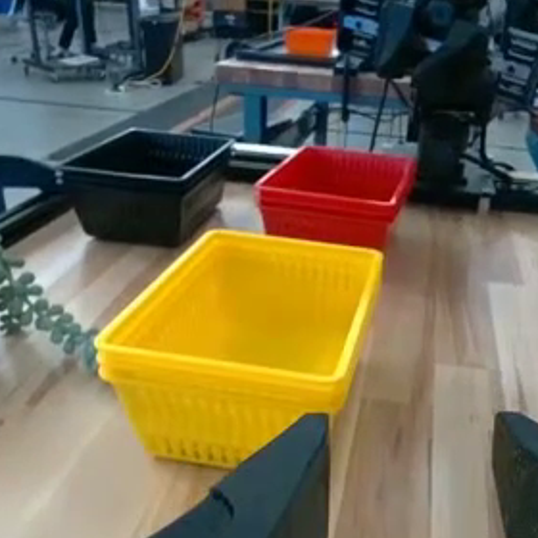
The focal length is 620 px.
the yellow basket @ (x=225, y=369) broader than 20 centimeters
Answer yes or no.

No.

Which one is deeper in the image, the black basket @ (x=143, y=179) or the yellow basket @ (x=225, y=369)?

The black basket.

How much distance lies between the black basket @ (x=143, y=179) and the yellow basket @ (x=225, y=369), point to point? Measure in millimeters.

309 millimeters.

